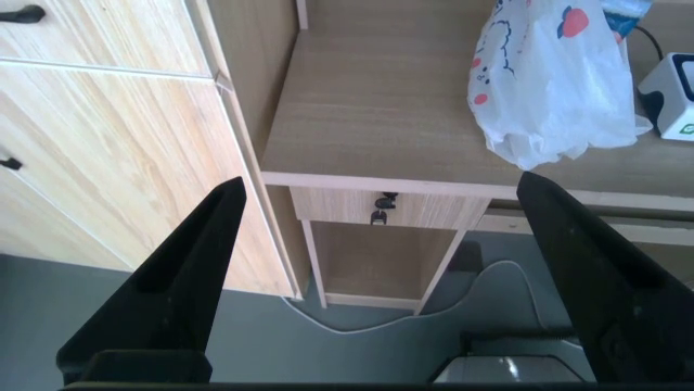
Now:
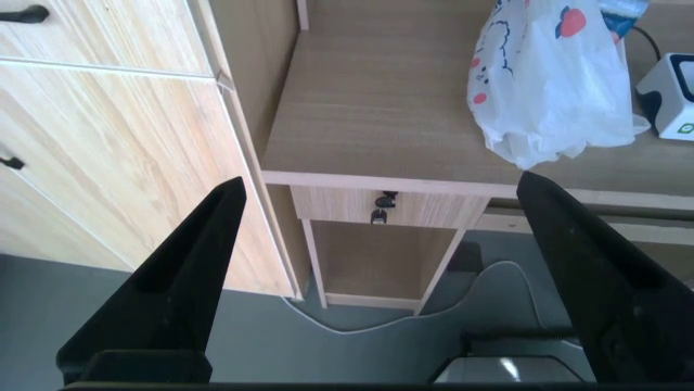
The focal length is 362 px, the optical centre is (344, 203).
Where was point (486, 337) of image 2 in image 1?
[486, 337]
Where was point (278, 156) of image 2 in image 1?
[277, 157]
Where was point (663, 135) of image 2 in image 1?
[665, 135]
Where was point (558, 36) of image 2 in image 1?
[560, 36]
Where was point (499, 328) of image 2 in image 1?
[499, 328]
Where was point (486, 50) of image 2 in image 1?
[487, 50]
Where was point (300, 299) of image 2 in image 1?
[300, 299]
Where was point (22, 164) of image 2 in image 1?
[20, 165]
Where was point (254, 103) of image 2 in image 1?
[253, 104]
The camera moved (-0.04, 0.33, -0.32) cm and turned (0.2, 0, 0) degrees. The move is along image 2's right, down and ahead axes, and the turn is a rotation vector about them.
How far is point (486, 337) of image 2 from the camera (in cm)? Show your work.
In image 1: (486, 337)
Lens distortion: small
Without the rotation = (486, 337) rotated by (-0.2, 0, 0) degrees = (486, 338)
Shift in y = 338 - 337 = 1 px, too small to triangulate
Estimated depth ≈ 103.5 cm
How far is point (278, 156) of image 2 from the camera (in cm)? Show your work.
In image 1: (277, 157)
Lens distortion: small
Without the rotation = (277, 157) rotated by (-0.2, 0, 0) degrees = (277, 158)
Shift in y = 158 - 156 = 2 px, too small to triangulate
Estimated depth ≈ 48.6 cm
